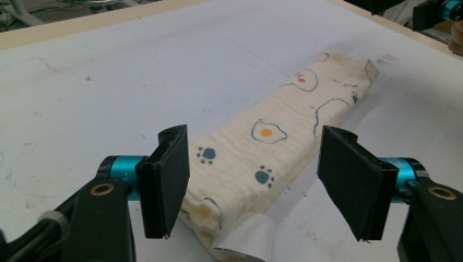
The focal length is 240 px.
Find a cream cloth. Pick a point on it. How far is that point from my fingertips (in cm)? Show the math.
Where the fingertips would meet: pixel (251, 146), depth ≈ 11.4 cm
Cream cloth: pixel (249, 157), depth ≈ 18.1 cm
Forward = object depth - fingertip depth = 18.1 - 11.4 = 6.7 cm
Right of the fingertips ≈ 0.4 cm
Down from the fingertips ≈ 1.3 cm
Straight-line distance = √(forward² + right² + down²) = √(6.7² + 0.4² + 1.3²) = 6.8 cm
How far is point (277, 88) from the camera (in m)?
0.253
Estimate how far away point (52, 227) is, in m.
0.061
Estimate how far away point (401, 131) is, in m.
0.269
